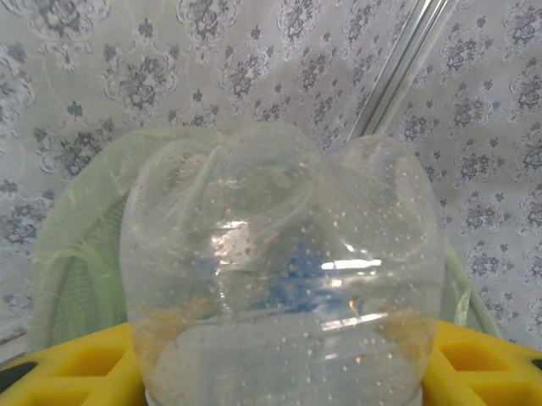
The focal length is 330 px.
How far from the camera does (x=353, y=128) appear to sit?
628 mm

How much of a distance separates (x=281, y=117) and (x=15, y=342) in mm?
424

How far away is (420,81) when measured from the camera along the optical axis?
0.55 meters

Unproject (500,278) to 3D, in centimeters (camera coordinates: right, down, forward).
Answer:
(37.8, 12.6, 55.0)

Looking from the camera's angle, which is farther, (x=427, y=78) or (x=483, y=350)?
(x=427, y=78)

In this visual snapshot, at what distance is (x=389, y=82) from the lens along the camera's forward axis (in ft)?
1.84

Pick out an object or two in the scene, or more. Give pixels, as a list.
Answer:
- held bottle [279,271]

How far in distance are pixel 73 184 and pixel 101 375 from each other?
138 millimetres

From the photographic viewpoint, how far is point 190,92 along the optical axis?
0.33 meters

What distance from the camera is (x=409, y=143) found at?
596 mm

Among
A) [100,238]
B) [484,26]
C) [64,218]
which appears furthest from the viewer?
[484,26]

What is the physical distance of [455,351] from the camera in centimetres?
6.9

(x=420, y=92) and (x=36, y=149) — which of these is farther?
(x=420, y=92)

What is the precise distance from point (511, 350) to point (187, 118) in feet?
1.12

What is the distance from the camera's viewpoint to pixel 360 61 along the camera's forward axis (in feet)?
1.62

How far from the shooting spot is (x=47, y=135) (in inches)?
10.51

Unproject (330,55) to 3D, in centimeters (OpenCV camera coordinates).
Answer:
(7.4, -19.7, 43.9)

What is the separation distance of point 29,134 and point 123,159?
0.380 ft
